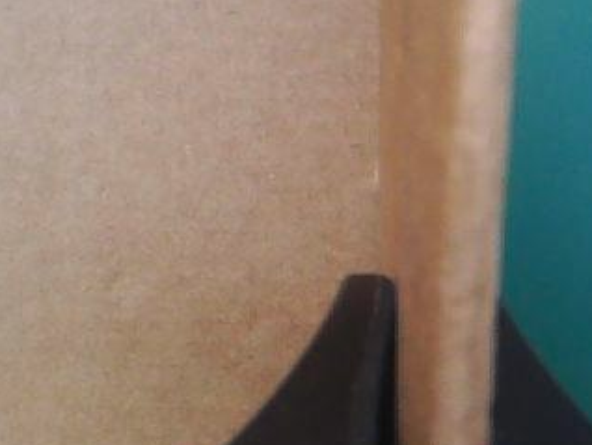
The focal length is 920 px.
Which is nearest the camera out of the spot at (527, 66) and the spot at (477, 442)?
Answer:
The spot at (477, 442).
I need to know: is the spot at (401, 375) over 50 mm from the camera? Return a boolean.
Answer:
True
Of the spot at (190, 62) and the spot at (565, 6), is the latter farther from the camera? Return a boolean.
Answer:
True
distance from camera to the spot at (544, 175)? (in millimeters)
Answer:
391 mm.
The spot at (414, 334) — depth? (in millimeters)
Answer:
94 mm.
